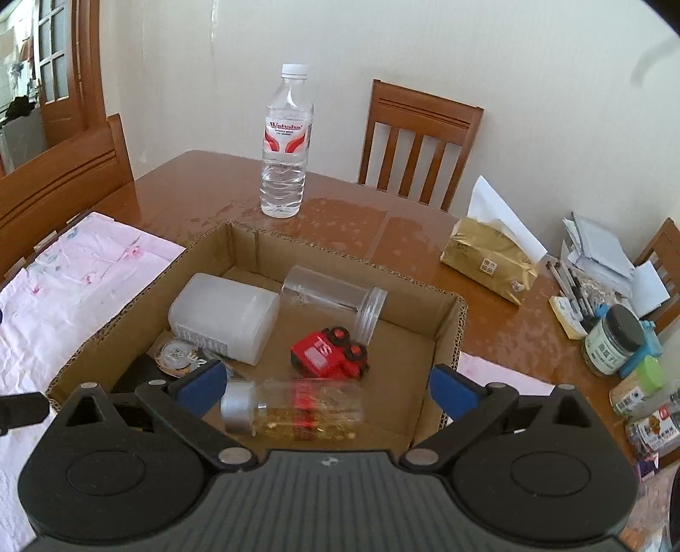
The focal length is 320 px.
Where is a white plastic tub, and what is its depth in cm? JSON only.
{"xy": [225, 316], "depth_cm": 24.8}
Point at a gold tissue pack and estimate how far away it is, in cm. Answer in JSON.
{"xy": [489, 263], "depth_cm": 37.1}
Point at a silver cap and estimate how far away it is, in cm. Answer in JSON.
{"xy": [239, 407], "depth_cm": 19.0}
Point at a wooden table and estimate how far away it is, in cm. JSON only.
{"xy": [404, 229], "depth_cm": 46.7}
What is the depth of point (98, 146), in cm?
44.3
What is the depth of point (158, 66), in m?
1.11
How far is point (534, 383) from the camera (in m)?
0.29
